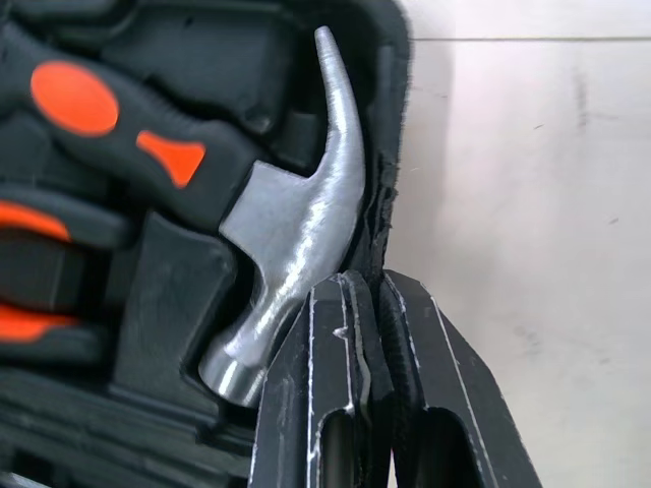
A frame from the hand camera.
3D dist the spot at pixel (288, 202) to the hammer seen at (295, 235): 0.01m.
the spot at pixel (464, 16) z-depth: 0.13m.
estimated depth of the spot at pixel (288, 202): 0.11m.
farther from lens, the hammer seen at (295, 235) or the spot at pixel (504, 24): The spot at pixel (504, 24).
